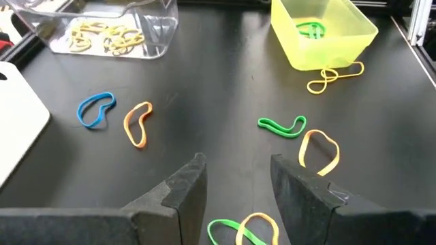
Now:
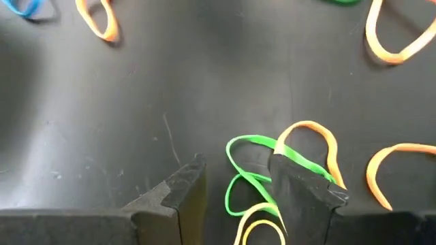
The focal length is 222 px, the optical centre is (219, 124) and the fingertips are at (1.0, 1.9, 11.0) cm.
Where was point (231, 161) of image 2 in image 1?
[210, 237]
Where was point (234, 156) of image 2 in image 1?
[212, 234]
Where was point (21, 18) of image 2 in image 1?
[84, 127]
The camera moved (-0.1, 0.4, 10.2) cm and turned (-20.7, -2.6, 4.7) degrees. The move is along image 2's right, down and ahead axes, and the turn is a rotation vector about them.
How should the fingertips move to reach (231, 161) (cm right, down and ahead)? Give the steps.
In image 1: (210, 237)
Lens distortion: small, but there's too little parallax to triangulate reliably
Estimated depth ≈ 14.5 cm
Right of the camera = (x - centre x) * depth / focal length = (231 - 219) * 14.5 / 222 = 0.8 cm
Down from the camera = (y - centre y) * depth / focal length = (161 - 124) * 14.5 / 222 = 2.4 cm
From the fingertips = (right, down, depth) - fingertips = (0.8, 2.4, 14.5) - (1.0, 1.9, 11.0) = (-0.2, 0.5, 3.5) cm
Between the fingers? no
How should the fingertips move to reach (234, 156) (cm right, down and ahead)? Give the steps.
In image 1: (212, 234)
Lens distortion: small, but there's too little parallax to triangulate reliably
Estimated depth ≈ 15.4 cm
Right of the camera = (x - centre x) * depth / focal length = (234 - 219) * 15.4 / 222 = 1.0 cm
Down from the camera = (y - centre y) * depth / focal length = (156 - 124) * 15.4 / 222 = 2.2 cm
From the fingertips = (right, down, depth) - fingertips = (1.0, 2.2, 15.4) - (1.0, 1.9, 11.0) = (0.0, 0.3, 4.4) cm
Between the fingers? no
